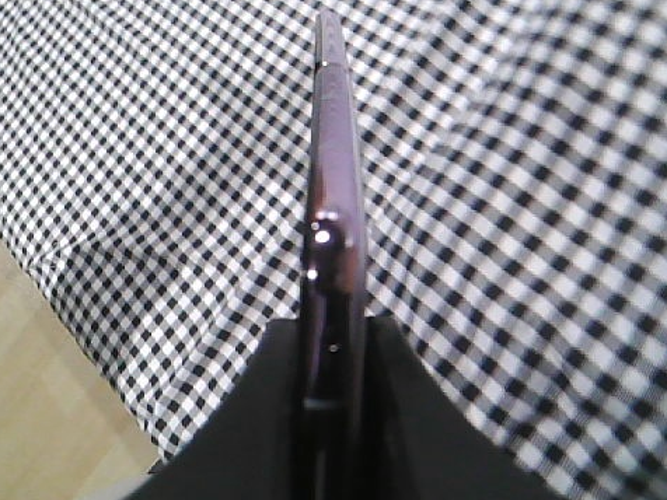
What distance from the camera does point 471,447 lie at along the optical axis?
81mm

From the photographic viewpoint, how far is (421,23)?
599 millimetres

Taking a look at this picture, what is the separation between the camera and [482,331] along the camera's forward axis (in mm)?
442

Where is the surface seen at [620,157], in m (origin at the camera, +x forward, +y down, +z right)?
(0.432, -0.058, 0.178)

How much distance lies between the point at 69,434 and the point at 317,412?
1441 millimetres

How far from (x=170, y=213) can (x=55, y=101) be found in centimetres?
25.8

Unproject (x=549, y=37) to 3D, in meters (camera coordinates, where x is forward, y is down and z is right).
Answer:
(0.487, -0.151, 0.154)

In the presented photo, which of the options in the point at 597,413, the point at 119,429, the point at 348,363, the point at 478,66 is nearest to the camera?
the point at 348,363

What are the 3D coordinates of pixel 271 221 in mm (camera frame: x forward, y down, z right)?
(638, -26, -56)

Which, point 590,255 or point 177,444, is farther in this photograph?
point 177,444

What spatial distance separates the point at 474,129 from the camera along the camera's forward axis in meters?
0.49

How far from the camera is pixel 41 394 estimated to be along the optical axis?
1464mm

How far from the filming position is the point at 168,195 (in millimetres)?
706

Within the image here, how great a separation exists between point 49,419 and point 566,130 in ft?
4.22

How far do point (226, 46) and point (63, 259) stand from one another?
0.946 ft

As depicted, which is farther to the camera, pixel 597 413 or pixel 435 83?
pixel 435 83

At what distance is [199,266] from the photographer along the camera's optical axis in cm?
66.2

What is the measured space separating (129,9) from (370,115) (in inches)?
15.60

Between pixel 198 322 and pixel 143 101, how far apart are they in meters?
0.27

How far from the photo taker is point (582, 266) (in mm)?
426

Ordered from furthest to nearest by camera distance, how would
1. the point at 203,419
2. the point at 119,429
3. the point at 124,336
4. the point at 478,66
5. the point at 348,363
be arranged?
the point at 119,429 → the point at 124,336 → the point at 203,419 → the point at 478,66 → the point at 348,363

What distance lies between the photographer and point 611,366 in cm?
39.9

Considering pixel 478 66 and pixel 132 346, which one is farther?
pixel 132 346
